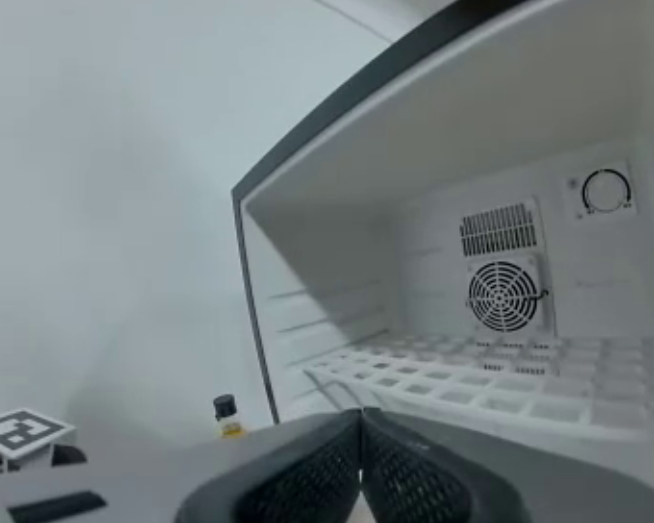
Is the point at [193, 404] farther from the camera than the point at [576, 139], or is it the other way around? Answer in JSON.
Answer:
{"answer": "point at [193, 404]"}
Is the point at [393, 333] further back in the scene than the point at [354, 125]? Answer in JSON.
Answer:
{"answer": true}
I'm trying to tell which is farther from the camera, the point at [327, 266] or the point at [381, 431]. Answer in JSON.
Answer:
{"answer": "point at [327, 266]"}
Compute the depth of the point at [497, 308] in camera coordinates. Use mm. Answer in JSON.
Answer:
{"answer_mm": 279}
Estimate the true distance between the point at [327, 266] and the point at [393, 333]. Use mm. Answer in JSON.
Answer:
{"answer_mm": 141}
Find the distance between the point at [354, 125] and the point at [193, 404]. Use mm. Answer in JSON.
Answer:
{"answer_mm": 577}
